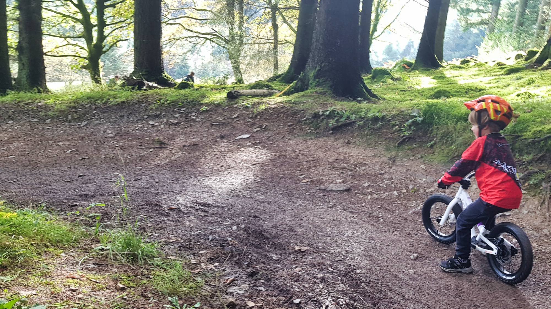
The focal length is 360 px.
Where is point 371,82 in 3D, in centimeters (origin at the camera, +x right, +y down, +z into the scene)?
(362, -272, 1354)

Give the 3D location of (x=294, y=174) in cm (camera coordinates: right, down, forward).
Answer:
(33, 36, 628)

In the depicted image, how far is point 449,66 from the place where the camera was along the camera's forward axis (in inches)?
594

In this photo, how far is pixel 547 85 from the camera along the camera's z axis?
26.6 feet

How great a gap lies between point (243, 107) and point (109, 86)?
16.3 feet

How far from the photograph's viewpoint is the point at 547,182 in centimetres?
476

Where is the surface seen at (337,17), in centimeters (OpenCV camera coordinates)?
(150, -335, 873)

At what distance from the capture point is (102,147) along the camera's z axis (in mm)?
7578

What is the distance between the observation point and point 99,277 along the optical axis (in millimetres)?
2580

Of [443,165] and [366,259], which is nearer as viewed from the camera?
[366,259]

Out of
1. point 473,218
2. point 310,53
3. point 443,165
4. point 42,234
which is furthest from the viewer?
point 310,53

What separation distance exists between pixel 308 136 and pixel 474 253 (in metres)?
4.30

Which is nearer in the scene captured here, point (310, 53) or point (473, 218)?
point (473, 218)

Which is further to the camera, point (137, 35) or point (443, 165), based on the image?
point (137, 35)

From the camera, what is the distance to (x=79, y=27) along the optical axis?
84.2 feet

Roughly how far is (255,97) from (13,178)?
19.4 ft

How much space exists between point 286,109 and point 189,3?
20.4 meters

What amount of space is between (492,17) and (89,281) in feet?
126

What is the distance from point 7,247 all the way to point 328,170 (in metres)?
4.77

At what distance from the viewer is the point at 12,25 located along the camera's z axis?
1966 centimetres

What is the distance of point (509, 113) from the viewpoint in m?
3.59

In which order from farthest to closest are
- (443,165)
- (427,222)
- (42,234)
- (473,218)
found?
1. (443,165)
2. (427,222)
3. (473,218)
4. (42,234)

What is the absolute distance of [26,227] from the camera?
2.97m
